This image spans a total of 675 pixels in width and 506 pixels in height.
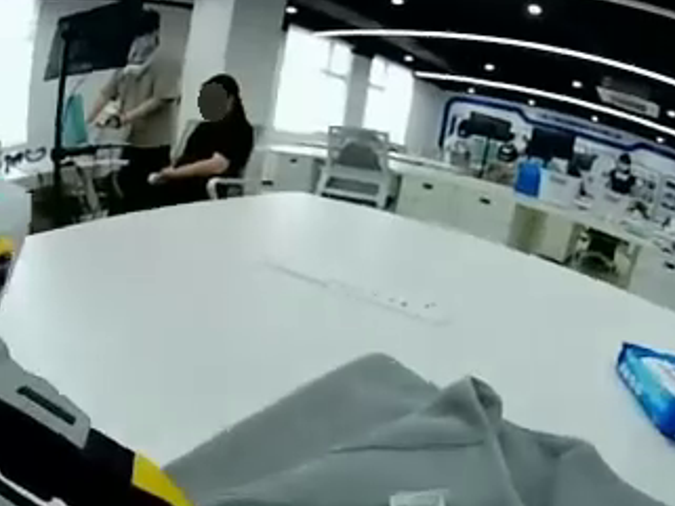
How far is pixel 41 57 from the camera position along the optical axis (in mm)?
3249

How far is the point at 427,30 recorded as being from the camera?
4.89 m

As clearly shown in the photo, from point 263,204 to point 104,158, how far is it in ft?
4.62

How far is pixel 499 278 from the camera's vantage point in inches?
29.41

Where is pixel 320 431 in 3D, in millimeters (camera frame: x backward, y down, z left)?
(-285, 122, 12)

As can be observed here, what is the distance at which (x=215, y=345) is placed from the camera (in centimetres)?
38.8

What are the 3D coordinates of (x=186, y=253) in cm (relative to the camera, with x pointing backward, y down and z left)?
(-65.7, -0.7, 23.1)

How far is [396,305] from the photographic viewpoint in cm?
54.2

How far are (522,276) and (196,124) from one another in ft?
6.53

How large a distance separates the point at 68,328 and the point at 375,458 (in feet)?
1.09

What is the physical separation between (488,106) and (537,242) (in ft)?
12.48

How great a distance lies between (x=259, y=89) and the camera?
4004 mm

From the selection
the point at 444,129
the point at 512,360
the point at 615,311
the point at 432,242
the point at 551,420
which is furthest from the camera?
the point at 444,129

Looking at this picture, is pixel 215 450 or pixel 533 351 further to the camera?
pixel 533 351

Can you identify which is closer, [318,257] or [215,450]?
[215,450]

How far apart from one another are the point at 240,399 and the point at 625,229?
9.337 ft

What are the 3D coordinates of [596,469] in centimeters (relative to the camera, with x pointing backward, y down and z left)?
(-26.7, 15.4, -20.0)

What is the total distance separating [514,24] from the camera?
4146mm

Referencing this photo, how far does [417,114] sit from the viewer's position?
6164 mm

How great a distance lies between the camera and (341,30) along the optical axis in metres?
5.06

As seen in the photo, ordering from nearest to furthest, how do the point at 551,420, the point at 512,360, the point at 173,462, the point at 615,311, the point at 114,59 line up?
the point at 173,462
the point at 551,420
the point at 512,360
the point at 615,311
the point at 114,59

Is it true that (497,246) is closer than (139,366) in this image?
No

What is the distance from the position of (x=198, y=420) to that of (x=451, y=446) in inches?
6.77
